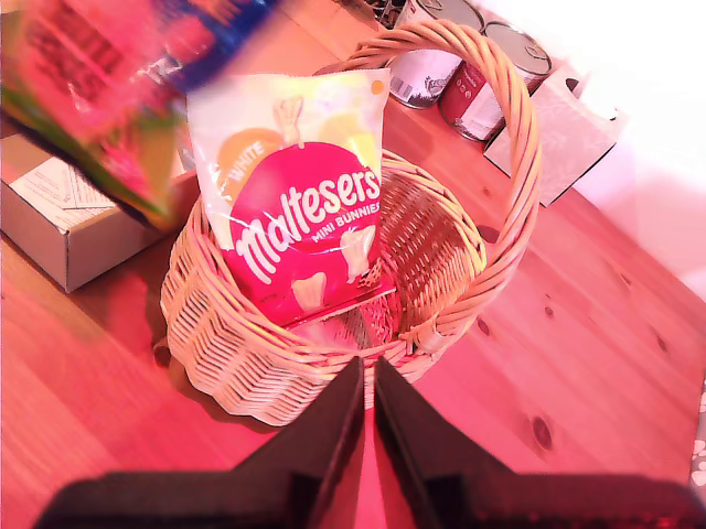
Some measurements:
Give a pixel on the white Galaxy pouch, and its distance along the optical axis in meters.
Not in this picture.
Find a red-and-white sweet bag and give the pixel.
303,203
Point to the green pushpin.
No green pushpin visible.
